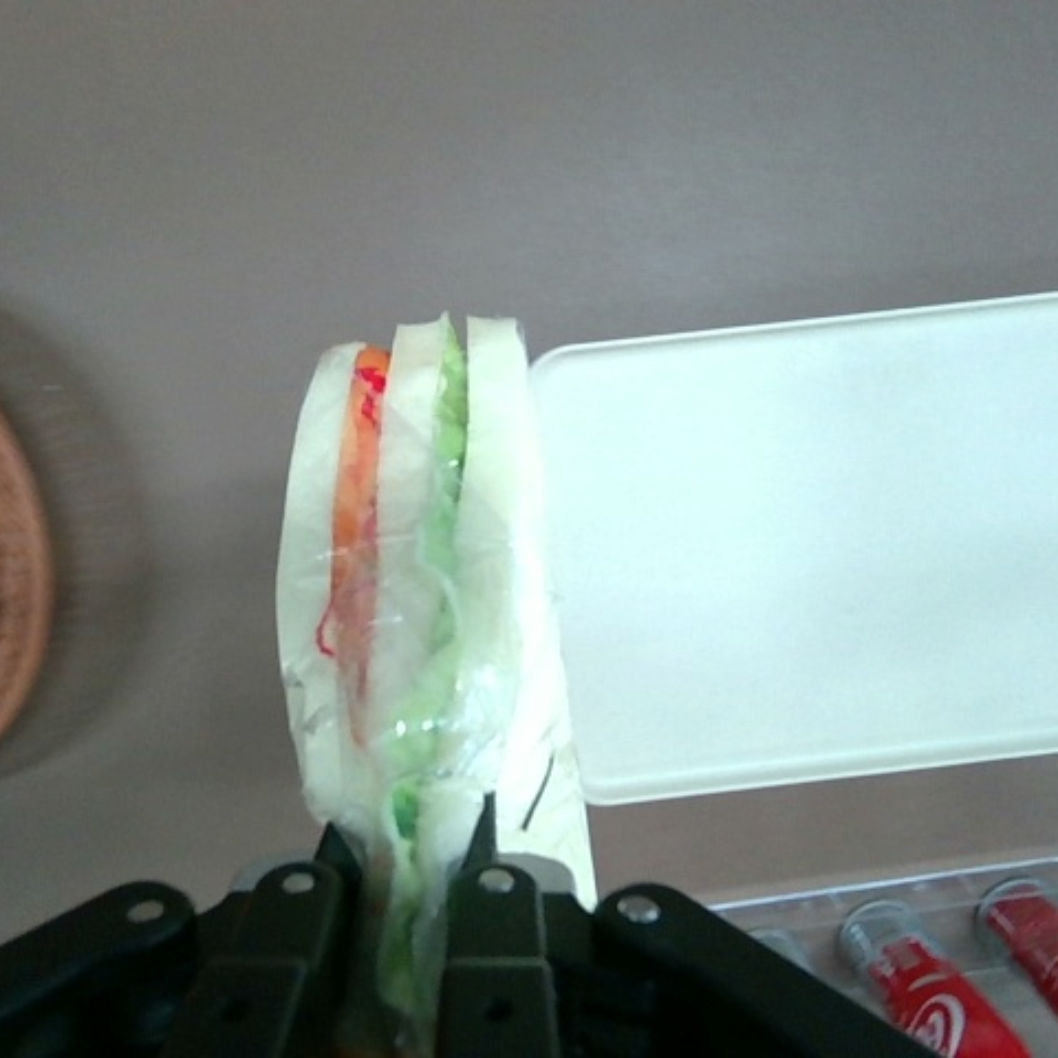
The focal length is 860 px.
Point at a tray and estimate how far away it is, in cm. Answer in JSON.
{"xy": [856, 554], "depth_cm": 48.4}
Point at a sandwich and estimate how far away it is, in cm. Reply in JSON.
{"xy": [419, 620], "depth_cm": 13.7}
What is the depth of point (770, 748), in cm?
50.4
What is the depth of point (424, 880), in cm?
12.0
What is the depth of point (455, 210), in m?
0.450
